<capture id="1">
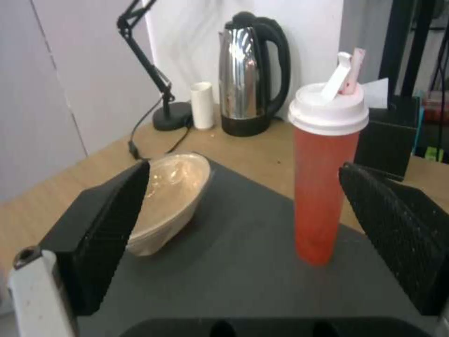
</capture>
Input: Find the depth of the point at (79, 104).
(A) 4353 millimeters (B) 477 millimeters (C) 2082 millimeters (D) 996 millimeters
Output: D
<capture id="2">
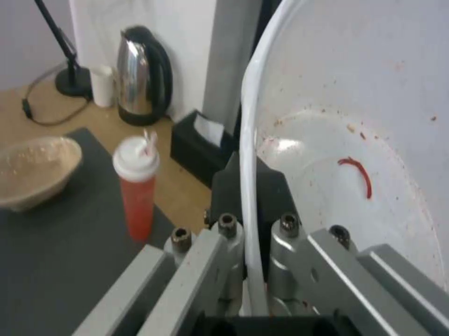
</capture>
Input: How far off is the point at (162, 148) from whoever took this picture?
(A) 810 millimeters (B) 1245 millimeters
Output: A
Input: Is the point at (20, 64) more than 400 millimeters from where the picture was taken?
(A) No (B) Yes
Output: B
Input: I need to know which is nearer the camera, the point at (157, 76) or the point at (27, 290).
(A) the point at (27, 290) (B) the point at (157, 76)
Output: A
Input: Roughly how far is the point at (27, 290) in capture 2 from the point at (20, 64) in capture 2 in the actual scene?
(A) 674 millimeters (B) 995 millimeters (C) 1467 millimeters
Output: B
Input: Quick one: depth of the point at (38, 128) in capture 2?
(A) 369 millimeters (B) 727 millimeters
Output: B
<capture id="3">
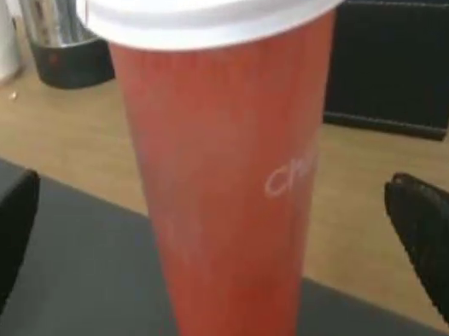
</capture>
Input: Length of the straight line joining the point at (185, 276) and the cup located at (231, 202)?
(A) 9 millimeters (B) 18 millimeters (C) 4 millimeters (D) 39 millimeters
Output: D
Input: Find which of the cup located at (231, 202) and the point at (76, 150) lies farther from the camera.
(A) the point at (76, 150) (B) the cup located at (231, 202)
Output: A
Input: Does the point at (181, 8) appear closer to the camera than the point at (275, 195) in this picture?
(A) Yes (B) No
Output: A
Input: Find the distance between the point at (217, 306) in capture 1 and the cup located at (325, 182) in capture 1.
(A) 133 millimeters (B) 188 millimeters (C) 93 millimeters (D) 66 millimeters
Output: B
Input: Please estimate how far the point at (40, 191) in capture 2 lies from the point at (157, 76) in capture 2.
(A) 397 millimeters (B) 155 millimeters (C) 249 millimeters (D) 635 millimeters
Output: A
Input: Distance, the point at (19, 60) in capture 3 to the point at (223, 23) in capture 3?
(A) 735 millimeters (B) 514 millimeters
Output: B
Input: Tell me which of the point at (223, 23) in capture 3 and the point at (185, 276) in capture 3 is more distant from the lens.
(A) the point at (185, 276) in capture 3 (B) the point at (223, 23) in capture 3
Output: A
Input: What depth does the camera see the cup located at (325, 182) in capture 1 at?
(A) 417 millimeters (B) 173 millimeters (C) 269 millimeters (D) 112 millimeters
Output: C
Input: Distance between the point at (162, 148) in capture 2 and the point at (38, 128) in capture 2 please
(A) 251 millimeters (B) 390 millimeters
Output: B
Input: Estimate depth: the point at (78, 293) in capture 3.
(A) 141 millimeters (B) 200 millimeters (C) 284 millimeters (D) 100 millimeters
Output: C
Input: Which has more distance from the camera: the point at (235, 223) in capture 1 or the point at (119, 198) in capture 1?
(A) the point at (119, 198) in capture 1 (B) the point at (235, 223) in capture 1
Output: B
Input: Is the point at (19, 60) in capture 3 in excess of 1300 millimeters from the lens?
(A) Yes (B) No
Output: B
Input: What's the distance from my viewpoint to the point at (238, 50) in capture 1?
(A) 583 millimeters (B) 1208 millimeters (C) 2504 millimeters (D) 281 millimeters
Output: A
